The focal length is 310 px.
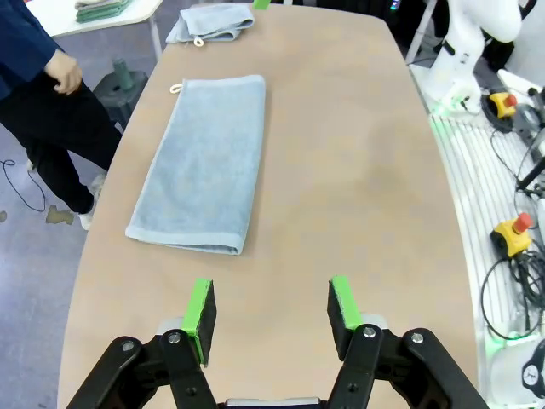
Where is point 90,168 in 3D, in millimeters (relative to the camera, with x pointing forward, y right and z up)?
(1537, -1025, 238)

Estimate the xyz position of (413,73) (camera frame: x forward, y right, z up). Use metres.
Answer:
(0.856, 0.456, 0.439)

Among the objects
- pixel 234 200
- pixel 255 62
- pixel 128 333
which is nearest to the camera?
pixel 128 333

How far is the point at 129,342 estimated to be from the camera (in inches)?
3.64

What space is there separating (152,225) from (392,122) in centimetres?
47.4

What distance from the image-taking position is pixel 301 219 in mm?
449

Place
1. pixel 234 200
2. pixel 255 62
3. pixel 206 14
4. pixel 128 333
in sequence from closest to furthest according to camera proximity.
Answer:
1. pixel 128 333
2. pixel 234 200
3. pixel 255 62
4. pixel 206 14

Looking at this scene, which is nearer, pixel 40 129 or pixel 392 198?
pixel 392 198

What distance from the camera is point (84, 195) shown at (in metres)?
1.220

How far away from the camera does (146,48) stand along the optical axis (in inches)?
82.76

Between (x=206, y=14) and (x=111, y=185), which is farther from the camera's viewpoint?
(x=206, y=14)

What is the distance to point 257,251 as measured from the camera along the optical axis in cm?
42.2

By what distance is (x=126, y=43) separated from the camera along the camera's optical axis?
2.146 metres

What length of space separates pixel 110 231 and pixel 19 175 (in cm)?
174.4

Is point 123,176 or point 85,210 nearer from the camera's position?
point 123,176

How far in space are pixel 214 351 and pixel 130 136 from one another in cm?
39.6

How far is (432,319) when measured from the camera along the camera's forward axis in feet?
1.250

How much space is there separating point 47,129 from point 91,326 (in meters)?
0.682

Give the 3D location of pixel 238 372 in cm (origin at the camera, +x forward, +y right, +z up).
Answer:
(34.3, -4.0, -19.9)

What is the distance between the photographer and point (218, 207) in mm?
449

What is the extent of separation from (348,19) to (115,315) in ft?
3.031

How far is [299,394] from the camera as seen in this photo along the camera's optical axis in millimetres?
332

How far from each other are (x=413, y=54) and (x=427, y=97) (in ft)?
4.375
